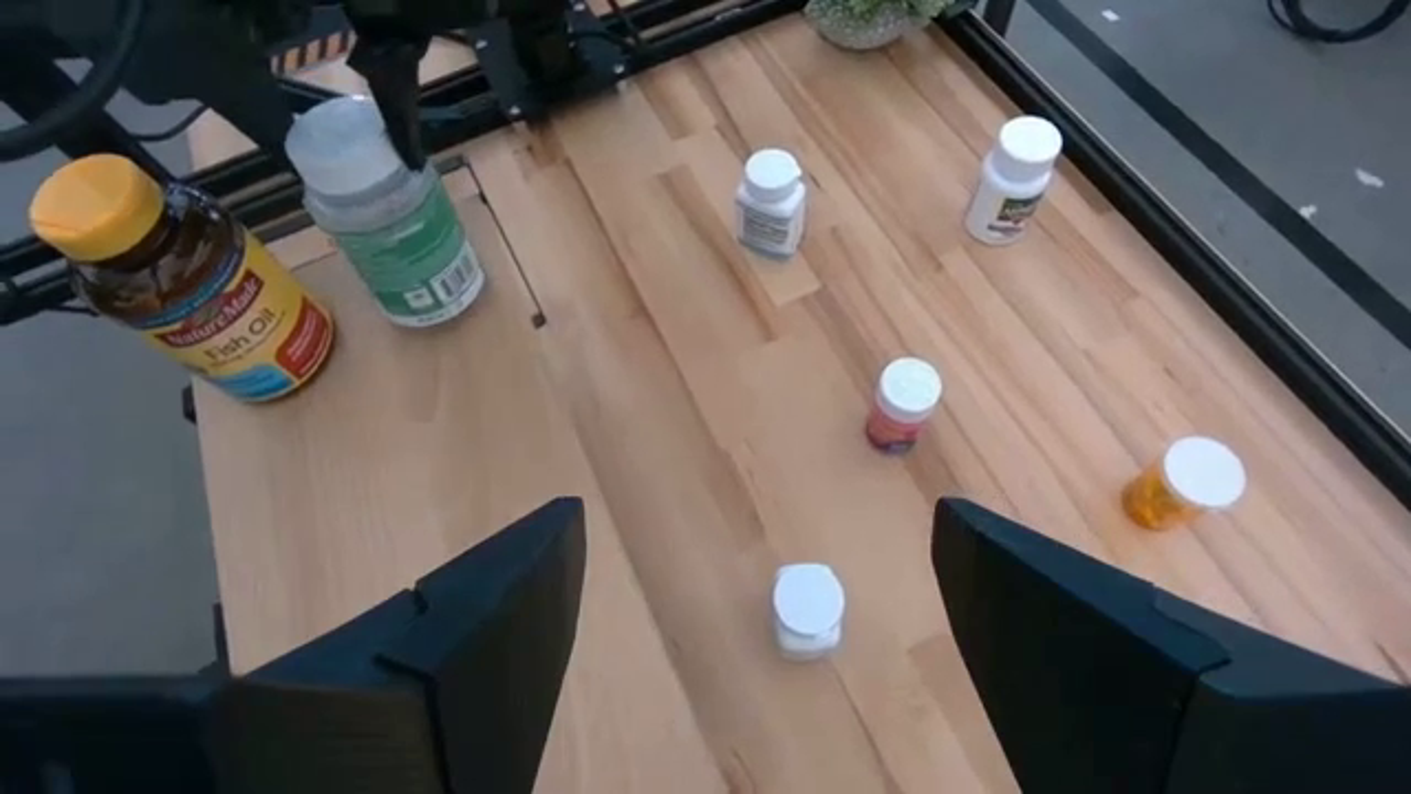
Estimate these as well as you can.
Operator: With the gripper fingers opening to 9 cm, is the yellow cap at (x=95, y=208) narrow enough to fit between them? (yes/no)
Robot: yes
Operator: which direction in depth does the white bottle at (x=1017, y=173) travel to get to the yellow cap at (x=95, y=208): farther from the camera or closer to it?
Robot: closer
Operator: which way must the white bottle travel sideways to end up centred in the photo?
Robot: left
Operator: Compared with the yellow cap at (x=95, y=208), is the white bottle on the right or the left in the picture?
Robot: right
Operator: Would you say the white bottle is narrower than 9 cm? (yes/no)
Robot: yes
